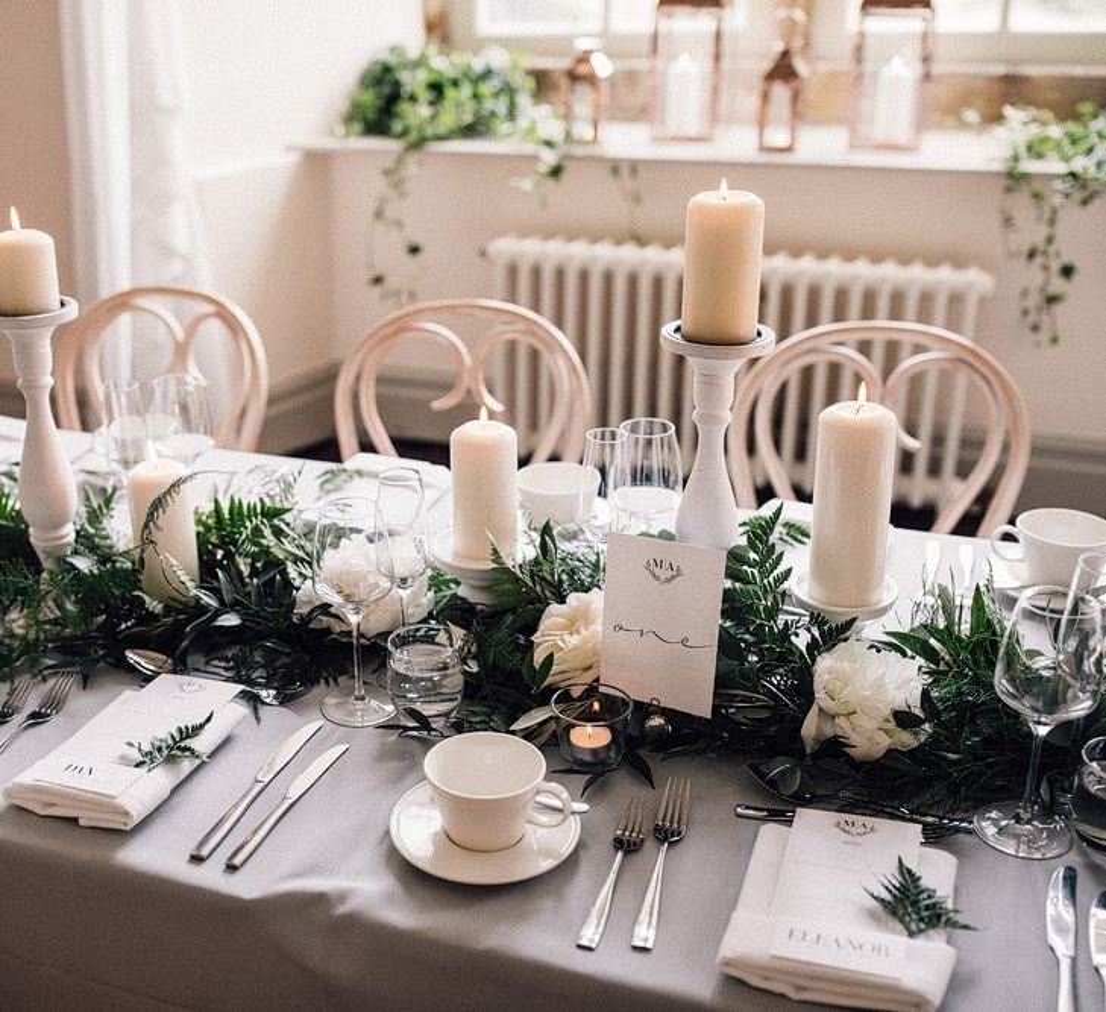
Q: Could you check which is nearer to the camera, the silver spoon at [167, 666] or the crystal glassware at [1046, 701]?
A: The crystal glassware.
Q: Planning a pinch grasp on the table number card at [662, 621]: how wide is it? In m, please.
A: 0.10m.
Q: What's the overall length of the crystal glassware at [1046, 701]? In m, please.
A: 0.21m.
Q: Calculate the distance from the white saucer at [469, 862] to the silver spoon at [167, 666]. In m, please.
A: 0.42m.
